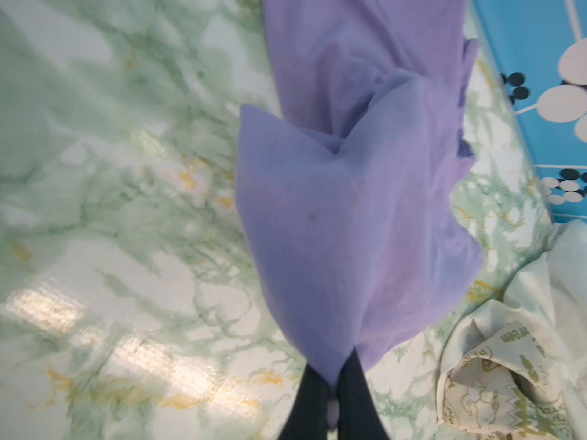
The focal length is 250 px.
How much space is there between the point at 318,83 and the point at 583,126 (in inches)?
15.01

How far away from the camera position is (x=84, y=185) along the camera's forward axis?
0.576 ft

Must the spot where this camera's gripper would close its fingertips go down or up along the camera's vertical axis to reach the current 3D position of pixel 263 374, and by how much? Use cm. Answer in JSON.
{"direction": "down", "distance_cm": 8.4}

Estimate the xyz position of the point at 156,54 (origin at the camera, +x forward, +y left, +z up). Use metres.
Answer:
(0.173, 0.089, 0.103)

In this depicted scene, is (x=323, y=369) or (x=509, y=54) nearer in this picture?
(x=323, y=369)

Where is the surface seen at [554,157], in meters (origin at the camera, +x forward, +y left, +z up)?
(0.327, -0.417, 0.091)

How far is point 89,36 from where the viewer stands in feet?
0.534

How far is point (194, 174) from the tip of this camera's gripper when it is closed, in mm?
150

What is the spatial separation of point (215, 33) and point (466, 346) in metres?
0.440

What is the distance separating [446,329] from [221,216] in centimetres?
31.9

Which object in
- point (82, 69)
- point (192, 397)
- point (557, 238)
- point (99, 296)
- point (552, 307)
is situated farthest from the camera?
point (557, 238)

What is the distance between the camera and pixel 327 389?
7.1 cm

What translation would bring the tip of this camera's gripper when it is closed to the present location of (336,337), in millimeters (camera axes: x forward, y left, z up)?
(-16, 0, 10)

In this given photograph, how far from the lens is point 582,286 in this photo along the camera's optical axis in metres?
0.296

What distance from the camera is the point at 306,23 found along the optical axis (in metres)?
0.189

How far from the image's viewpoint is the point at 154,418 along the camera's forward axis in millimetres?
214

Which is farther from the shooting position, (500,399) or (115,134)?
(500,399)

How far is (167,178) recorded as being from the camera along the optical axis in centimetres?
18.8

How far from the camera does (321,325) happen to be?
81 millimetres

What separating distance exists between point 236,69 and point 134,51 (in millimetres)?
62

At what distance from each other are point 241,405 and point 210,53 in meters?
0.269

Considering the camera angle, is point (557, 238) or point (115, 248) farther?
point (557, 238)

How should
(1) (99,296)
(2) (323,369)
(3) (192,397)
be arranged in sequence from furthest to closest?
(3) (192,397) → (1) (99,296) → (2) (323,369)

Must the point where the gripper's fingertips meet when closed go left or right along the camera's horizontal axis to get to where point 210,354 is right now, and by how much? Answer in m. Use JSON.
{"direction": "left", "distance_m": 0.079}

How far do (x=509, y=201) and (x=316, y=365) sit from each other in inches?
15.63

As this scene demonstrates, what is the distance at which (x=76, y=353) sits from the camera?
0.191m

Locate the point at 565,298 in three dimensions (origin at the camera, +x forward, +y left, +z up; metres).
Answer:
(0.310, -0.399, -0.111)
